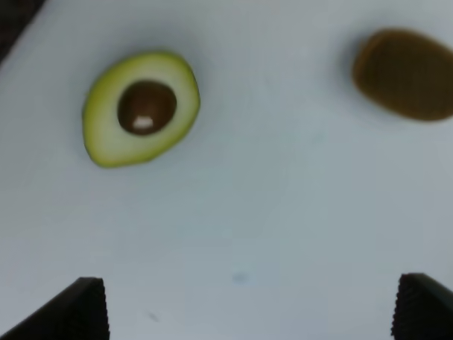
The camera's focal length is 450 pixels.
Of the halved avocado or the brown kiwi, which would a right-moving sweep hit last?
the brown kiwi
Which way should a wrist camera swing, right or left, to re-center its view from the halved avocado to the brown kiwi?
right
